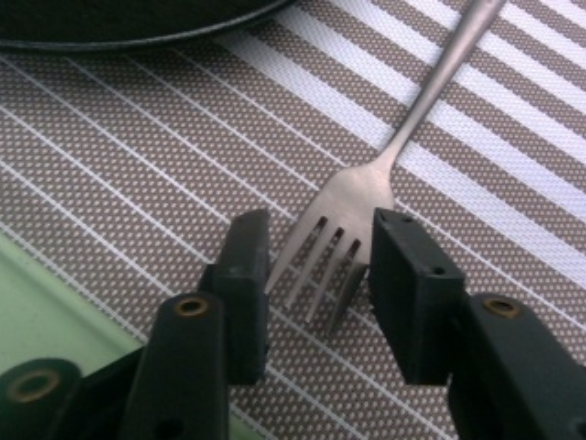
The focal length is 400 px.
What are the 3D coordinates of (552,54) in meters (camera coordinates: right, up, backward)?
(0.104, 0.067, -0.161)

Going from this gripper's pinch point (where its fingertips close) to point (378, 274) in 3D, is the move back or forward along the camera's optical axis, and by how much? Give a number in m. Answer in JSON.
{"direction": "back", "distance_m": 0.023}

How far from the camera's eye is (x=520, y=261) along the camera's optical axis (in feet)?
0.41

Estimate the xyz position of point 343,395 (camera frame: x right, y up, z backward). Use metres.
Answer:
(0.013, -0.045, -0.103)

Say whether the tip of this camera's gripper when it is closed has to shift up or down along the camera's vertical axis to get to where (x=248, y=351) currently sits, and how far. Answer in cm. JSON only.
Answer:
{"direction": "down", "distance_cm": 1.8}

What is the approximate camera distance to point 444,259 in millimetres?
75

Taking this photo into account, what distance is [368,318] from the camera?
111mm

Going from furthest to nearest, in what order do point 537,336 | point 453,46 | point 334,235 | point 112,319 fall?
point 453,46 → point 334,235 → point 112,319 → point 537,336

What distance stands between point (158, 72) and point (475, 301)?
11.4 centimetres

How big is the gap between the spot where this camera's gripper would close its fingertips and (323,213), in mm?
11

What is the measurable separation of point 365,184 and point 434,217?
0.02m

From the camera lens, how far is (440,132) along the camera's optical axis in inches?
5.43

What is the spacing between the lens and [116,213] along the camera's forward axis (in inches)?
4.31

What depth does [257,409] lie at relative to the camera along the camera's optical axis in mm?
98

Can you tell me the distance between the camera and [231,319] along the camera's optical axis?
71 millimetres

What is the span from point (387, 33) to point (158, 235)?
112mm

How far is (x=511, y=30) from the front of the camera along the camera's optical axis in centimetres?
16.2

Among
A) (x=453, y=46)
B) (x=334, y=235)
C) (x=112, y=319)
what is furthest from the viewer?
(x=453, y=46)

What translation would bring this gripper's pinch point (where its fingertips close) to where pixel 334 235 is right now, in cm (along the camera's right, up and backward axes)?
(0.6, 0.2, -0.6)

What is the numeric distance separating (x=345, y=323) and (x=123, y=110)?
92 millimetres

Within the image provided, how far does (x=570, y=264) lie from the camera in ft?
0.42

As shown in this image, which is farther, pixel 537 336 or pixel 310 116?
pixel 310 116

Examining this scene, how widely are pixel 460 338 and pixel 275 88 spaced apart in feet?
0.32

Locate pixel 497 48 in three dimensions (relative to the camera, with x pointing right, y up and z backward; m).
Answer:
(0.080, 0.067, -0.157)

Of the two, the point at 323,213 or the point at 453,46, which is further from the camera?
the point at 453,46

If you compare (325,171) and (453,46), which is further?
(453,46)

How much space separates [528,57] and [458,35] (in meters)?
0.03
